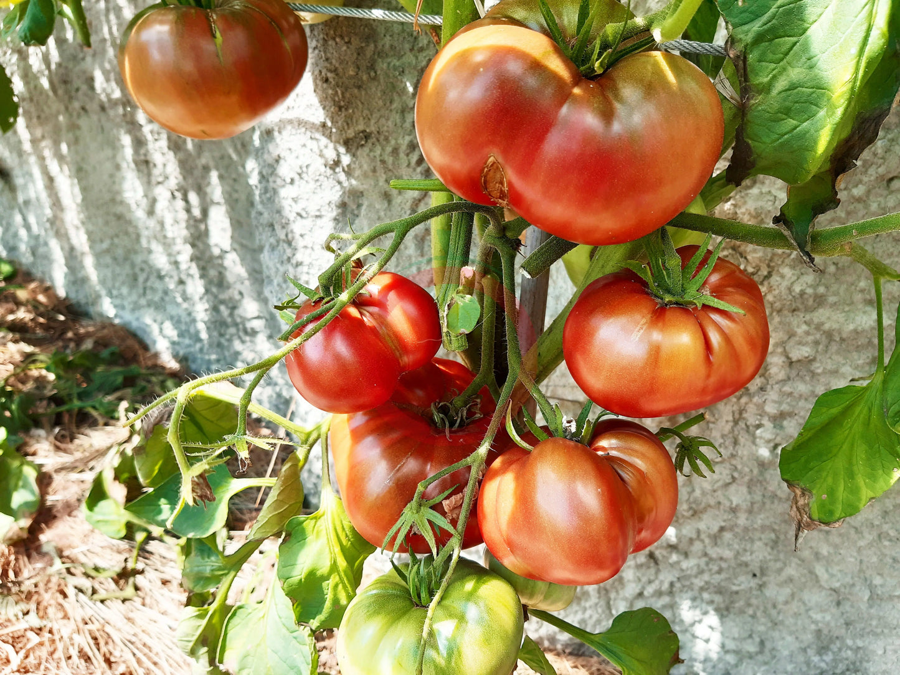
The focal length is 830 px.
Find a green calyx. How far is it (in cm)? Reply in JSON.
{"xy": [677, 275], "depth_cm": 29.9}
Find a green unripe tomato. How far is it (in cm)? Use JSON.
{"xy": [534, 588], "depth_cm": 38.9}
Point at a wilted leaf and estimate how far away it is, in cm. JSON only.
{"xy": [196, 513], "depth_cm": 48.6}
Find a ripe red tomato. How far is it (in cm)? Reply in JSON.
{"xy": [665, 343], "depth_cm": 28.9}
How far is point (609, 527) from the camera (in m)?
0.297
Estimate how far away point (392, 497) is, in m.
0.354
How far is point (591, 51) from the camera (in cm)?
26.7
